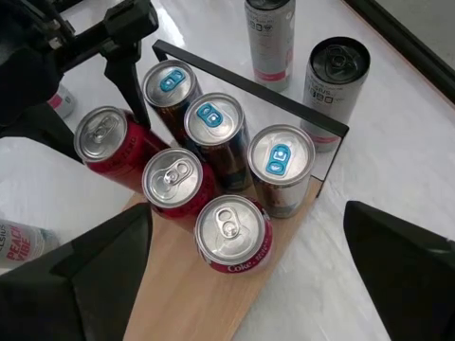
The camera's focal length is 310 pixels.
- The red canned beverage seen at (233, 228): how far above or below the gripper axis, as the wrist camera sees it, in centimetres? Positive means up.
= -7.0
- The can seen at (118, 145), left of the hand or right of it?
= left
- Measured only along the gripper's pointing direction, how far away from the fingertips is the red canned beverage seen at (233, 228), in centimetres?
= 11.2
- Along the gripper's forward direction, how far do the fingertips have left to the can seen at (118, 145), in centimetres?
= 15.5
